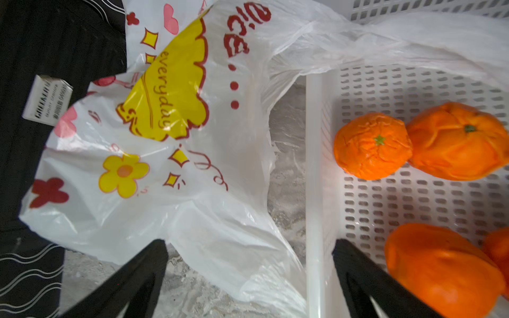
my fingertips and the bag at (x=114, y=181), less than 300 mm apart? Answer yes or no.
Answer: yes
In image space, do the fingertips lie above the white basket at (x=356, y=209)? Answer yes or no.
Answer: no
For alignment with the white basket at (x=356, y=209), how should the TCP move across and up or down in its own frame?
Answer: 13.9 cm right / 8.1 cm down
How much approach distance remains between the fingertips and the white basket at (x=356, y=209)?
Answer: around 11.3 cm
